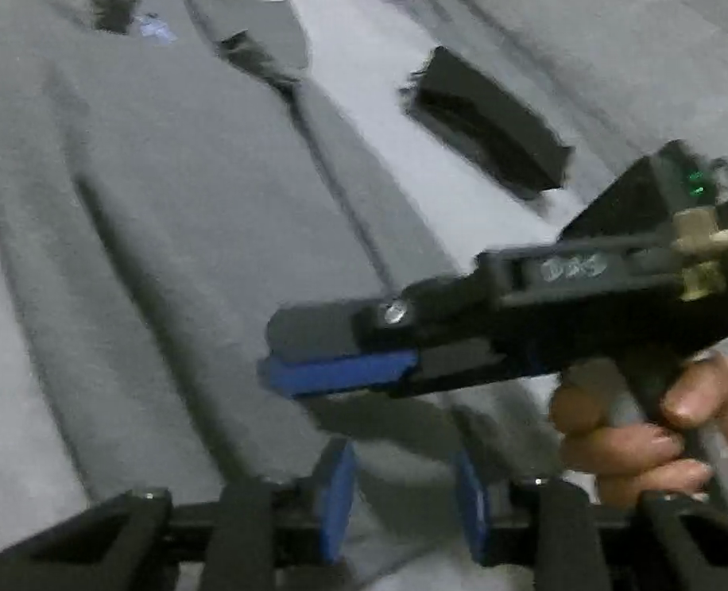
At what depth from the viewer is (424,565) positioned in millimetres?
220

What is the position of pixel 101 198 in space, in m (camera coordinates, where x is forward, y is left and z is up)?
(0.235, 0.112, 0.041)

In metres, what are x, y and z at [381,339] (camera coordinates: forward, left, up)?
(0.179, -0.005, -0.013)

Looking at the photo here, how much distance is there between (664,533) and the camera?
7.7cm

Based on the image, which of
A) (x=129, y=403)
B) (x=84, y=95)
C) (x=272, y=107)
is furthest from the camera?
(x=272, y=107)

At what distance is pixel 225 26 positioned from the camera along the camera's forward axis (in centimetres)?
46.1

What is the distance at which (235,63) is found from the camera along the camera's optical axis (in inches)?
16.97

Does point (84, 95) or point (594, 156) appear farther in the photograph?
point (594, 156)

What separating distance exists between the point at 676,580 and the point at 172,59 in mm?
409

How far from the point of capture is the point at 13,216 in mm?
195

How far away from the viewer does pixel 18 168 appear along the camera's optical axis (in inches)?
8.37

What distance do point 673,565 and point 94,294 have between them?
196 mm

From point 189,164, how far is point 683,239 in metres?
0.241

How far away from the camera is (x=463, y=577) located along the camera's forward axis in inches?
8.99

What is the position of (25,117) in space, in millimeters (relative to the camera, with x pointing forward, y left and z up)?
(234, 157, 82)

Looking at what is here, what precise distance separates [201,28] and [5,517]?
16.45 inches

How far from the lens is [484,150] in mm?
664

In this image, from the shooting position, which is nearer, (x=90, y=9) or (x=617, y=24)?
(x=90, y=9)

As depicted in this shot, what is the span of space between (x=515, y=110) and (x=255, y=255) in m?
0.535

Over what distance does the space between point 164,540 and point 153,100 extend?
295mm

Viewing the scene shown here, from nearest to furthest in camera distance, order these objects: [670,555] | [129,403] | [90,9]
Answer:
[670,555] < [129,403] < [90,9]

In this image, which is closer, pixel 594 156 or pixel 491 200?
pixel 491 200

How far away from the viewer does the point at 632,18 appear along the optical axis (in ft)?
3.084
